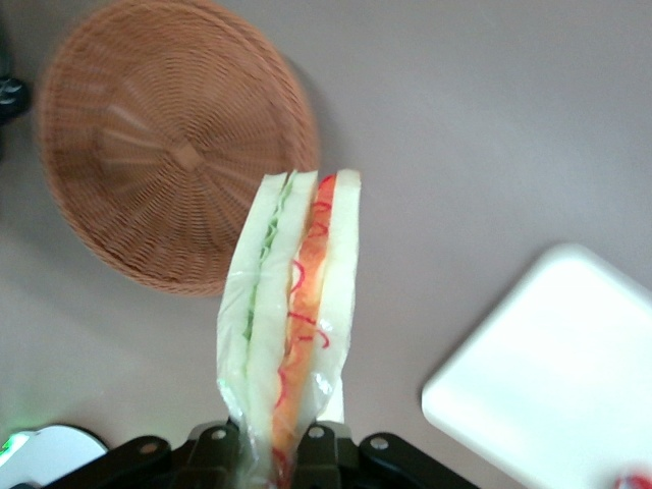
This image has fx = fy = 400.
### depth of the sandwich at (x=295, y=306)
13.1 cm

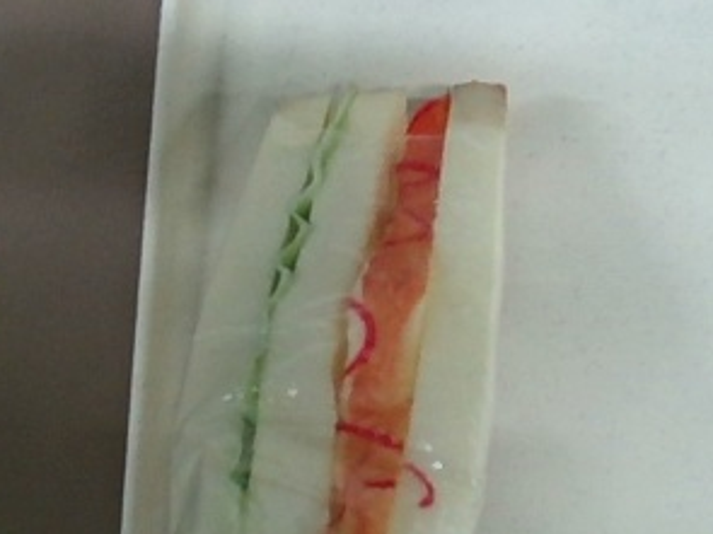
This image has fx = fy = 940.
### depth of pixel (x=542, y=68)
20.2 cm

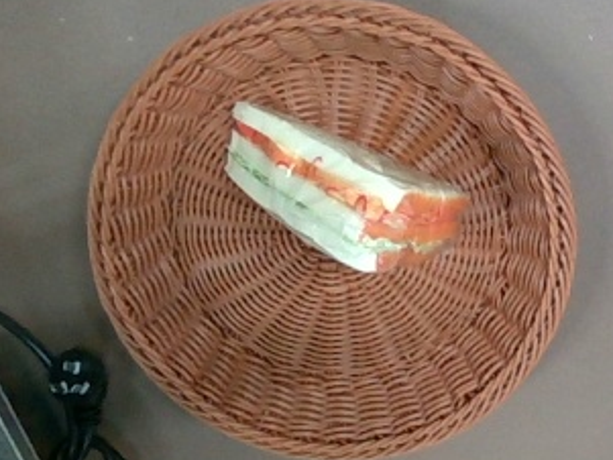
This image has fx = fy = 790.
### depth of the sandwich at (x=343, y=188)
46.1 cm

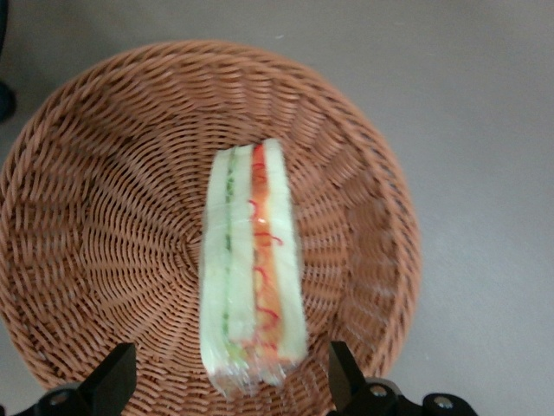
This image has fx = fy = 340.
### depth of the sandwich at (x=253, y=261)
21.0 cm

